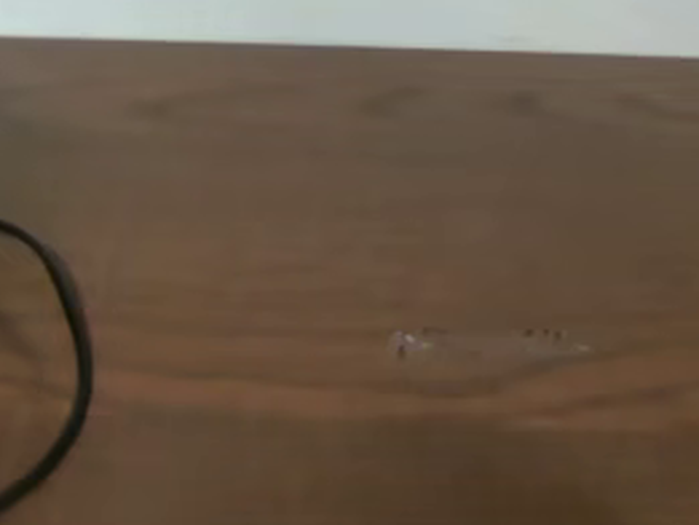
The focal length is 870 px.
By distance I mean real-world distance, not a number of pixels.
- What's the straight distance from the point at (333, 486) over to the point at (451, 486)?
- 0.040 meters
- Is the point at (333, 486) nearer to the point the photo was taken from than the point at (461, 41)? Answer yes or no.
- yes
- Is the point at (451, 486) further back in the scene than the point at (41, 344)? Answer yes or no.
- no
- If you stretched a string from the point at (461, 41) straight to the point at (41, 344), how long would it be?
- 0.372 meters
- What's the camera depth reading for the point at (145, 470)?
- 0.309 meters
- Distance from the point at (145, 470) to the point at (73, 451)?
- 0.028 meters
